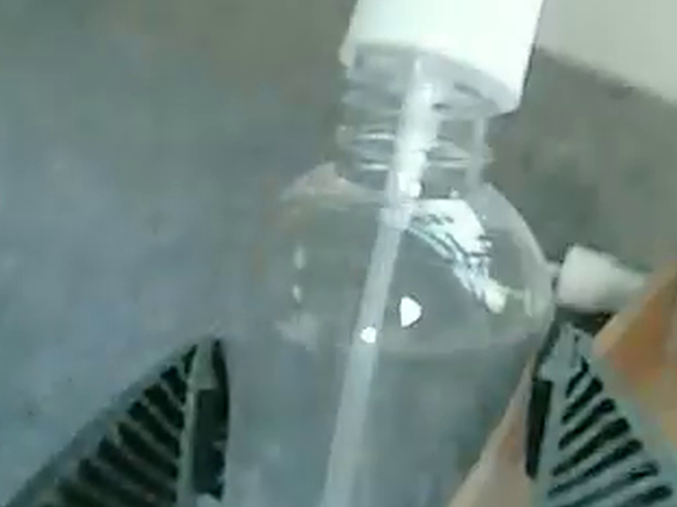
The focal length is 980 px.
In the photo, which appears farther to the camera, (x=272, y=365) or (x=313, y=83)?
(x=313, y=83)

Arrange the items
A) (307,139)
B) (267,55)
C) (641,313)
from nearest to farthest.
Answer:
(641,313)
(307,139)
(267,55)

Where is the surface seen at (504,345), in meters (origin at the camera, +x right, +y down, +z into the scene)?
(0.021, 0.012, 0.125)

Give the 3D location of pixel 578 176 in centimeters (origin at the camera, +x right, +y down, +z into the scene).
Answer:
(10.6, -3.4, 42.7)

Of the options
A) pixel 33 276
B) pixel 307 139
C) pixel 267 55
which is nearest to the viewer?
pixel 33 276

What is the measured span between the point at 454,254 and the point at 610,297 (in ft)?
0.83

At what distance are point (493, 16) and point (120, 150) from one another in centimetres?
35.7

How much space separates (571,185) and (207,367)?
32.6cm

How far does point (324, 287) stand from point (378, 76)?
27 mm

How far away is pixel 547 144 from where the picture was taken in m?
0.44

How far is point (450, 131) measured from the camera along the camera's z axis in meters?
0.12

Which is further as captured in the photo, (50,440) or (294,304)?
(50,440)

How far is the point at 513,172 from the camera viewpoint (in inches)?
16.96

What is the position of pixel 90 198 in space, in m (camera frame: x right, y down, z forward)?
(-0.106, -0.024, 0.426)

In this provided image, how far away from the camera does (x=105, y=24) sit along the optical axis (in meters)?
0.53

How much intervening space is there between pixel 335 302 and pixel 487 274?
0.02 meters

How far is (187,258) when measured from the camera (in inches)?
15.71

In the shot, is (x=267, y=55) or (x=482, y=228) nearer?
(x=482, y=228)

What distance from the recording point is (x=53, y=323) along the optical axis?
37.7 cm

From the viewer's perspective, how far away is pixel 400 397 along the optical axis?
12.7 centimetres

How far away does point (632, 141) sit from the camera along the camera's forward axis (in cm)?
44.2

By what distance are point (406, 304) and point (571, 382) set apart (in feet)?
0.07

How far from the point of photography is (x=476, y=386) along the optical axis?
12.7 centimetres
